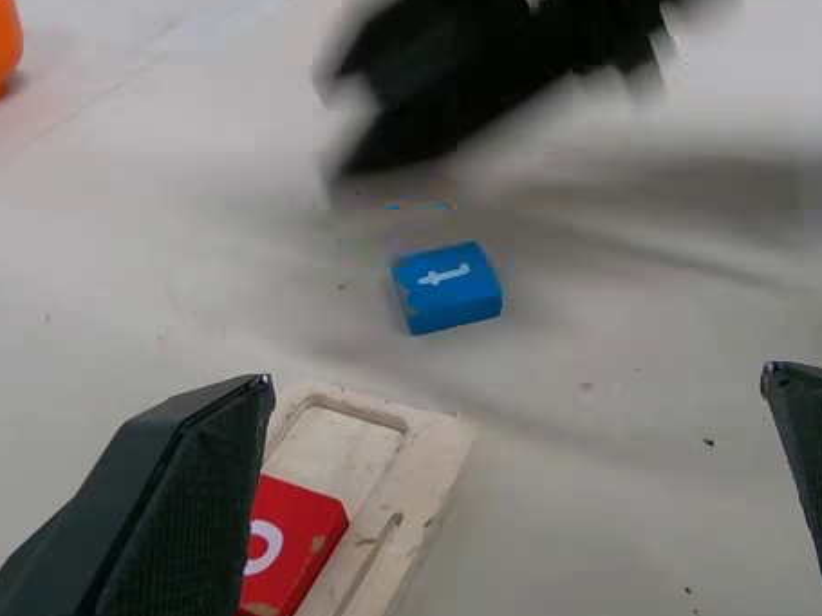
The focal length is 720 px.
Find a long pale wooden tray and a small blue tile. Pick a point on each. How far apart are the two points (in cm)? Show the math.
Long pale wooden tray: pixel (387, 457), depth ≈ 18.7 cm
Small blue tile: pixel (447, 286), depth ≈ 22.3 cm
Gap in the image plane ≈ 5.1 cm
Depth gap = 22.3 − 18.7 = 3.6 cm
Distance = √(gap in the image plane² + depth gap²) = √(5.1² + 3.6²) = 6.2 cm
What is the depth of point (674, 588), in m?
0.154
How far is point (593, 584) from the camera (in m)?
0.157
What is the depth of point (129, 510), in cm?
6.4
